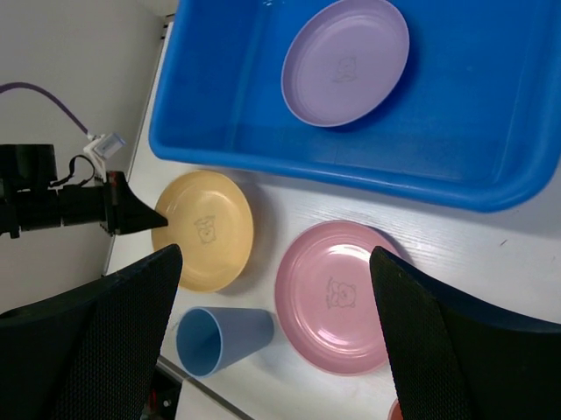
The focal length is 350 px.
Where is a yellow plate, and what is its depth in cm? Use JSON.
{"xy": [205, 207], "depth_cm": 58.7}
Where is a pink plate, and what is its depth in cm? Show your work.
Position in the image: (324, 293)
Edge pixels: (326, 370), (341, 221)
Size in the image = sqrt((341 - 326)**2 + (370 - 221)**2) = 150 px
Physical size ~ 19.9 cm
Depth = focal length * physical size / size in the image = 350 * 19.9 / 150 = 46.4 cm
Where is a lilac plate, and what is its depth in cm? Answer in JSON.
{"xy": [345, 60], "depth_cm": 51.1}
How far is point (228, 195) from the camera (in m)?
0.564
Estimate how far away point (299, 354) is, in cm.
47.0
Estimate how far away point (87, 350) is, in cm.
8.0
